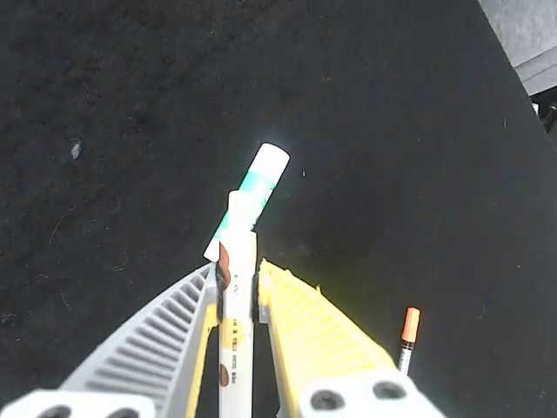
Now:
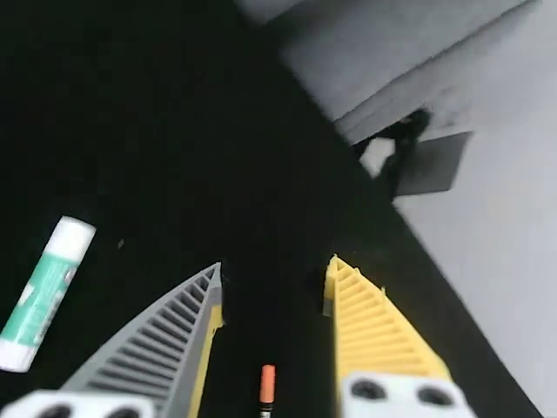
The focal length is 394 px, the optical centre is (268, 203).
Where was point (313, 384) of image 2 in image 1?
[453, 334]
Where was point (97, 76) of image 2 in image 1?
[297, 16]
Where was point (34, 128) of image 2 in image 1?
[245, 62]
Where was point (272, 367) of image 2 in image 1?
[417, 310]
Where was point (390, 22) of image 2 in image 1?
out of view
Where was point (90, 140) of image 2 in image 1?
[286, 77]
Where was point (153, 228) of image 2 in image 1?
[329, 163]
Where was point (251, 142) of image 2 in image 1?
[424, 89]
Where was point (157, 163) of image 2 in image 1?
[338, 103]
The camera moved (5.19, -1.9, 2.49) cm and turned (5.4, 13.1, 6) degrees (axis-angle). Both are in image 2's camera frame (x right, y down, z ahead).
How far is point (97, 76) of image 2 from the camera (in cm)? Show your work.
In image 1: (297, 16)
Lens distortion: small
Corrected for the turn = (297, 16) rotated by (-5.4, -13.1, -6) degrees = (190, 60)
Parallax in x = 190 - 97 = 93 px
Pixels from centre = 190 - 268 = -78 px
Depth = (focal length × move right - pixels from centre × move ahead) / parallax = (394 × 5.19 - (-78) × 2.49) / 93 = (2044.86 - (-194.22)) / 93 = 2239.08 / 93 = 24.1 cm
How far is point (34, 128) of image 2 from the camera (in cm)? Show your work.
In image 1: (245, 62)
Lens distortion: small
Corrected for the turn = (245, 62) rotated by (-5.4, -13.1, -6) degrees = (141, 105)
Parallax in x = 141 - 34 = 107 px
Pixels from centre = 141 - 268 = -127 px
Depth = (focal length × move right - pixels from centre × move ahead) / parallax = (394 × 5.19 - (-127) × 2.49) / 107 = (2044.86 - (-316.23)) / 107 = 2361.09 / 107 = 22.1 cm
